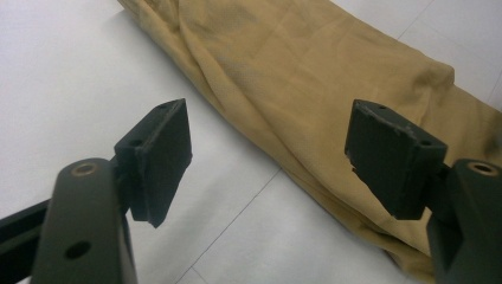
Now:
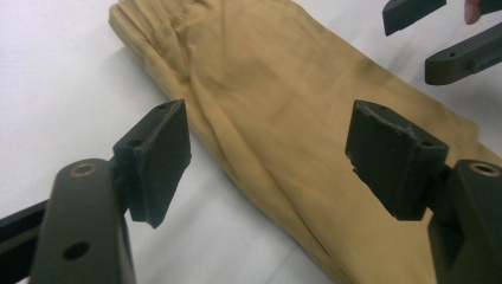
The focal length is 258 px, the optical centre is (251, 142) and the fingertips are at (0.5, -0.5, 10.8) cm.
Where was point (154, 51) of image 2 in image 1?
[147, 5]
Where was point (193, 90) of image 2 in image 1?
[182, 36]
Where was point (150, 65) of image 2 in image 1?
[144, 17]
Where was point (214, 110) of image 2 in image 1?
[200, 50]
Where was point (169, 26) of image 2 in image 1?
out of view
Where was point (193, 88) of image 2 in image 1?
[182, 33]
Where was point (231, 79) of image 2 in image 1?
[215, 24]
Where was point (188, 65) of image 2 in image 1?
[177, 14]
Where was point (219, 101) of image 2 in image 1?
[205, 42]
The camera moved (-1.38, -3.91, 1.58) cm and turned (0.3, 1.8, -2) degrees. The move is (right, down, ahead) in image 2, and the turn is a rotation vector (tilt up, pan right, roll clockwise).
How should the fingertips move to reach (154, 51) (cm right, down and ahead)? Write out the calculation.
Same point in image 1: (147, 5)
Lens distortion: small
Without the rotation = (147, 5) rotated by (-0.3, -1.8, 2) degrees = (143, 1)
Shift in y = 1 − 51 = -50 px
Pixels from centre = 1 − 142 = -141 px
Depth = (focal length × move down − pixels from centre × move ahead) / shift = (258 × (-3.91) − (-141) × 1.58) / (-50) = (-1008.78 − (-222.78)) / (-50) = -786 / (-50) = 15.7 cm
Right of the camera = (x − centre x) × depth / focal length = (154 − 251) × 15.7 / 258 = -5.9 cm
Down from the camera = (y − centre y) × depth / focal length = (51 − 142) × 15.7 / 258 = -5.5 cm
Offset = (right, down, depth) − fingertips = (-5.9, -5.5, 15.7) − (0.5, -0.5, 10.8) = (-6.4, -5.0, 4.9) cm
Between the fingers? no
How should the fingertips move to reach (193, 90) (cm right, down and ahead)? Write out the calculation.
Same point in image 1: (182, 36)
Lens distortion: small
Without the rotation = (182, 36) rotated by (-0.3, -1.8, 2) degrees = (177, 34)
Shift in y = 34 − 90 = -56 px
Pixels from centre = 34 − 142 = -108 px
Depth = (focal length × move down − pixels from centre × move ahead) / shift = (258 × (-3.91) − (-108) × 1.58) / (-56) = (-1008.78 − (-170.64)) / (-56) = -838.14 / (-56) = 15.0 cm
Right of the camera = (x − centre x) × depth / focal length = (193 − 251) × 15.0 / 258 = -3.4 cm
Down from the camera = (y − centre y) × depth / focal length = (90 − 142) × 15.0 / 258 = -3.0 cm
Offset = (right, down, depth) − fingertips = (-3.4, -3.0, 15.0) − (0.5, -0.5, 10.8) = (-3.9, -2.5, 4.2) cm
Between the fingers? no
